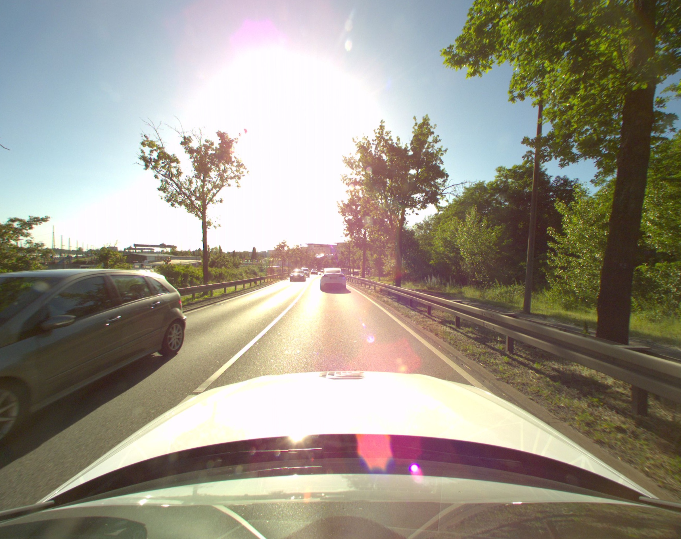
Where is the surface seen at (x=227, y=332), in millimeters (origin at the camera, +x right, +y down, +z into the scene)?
(-2830, 1559, 6850)

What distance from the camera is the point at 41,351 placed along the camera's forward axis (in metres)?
2.88

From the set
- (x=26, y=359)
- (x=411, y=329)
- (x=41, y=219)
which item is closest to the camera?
(x=26, y=359)

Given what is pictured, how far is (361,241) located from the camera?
26.8 metres

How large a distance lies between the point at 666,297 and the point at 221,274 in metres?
28.4

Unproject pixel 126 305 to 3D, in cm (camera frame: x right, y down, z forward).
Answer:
(-303, 51, 387)

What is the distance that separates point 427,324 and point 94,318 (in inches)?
256

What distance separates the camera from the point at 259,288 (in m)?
21.8

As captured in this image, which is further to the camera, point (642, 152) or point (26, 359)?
point (642, 152)

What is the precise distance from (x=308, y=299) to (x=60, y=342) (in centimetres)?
1078

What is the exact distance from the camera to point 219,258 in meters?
33.1

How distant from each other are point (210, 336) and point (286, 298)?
8.29 m

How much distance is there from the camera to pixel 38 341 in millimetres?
2924

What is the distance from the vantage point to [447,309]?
6508mm

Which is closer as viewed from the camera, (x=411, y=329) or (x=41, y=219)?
(x=411, y=329)

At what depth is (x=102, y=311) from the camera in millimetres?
3589

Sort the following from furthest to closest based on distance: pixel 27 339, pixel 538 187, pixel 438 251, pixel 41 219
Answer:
1. pixel 438 251
2. pixel 41 219
3. pixel 538 187
4. pixel 27 339

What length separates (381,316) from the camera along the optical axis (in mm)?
8662

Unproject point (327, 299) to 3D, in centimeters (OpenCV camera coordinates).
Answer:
(-66, 147, 1365)

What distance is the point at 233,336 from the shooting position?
632 centimetres

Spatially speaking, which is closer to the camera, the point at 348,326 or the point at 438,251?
the point at 348,326

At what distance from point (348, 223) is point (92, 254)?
19931 mm

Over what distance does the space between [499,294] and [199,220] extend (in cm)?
1612
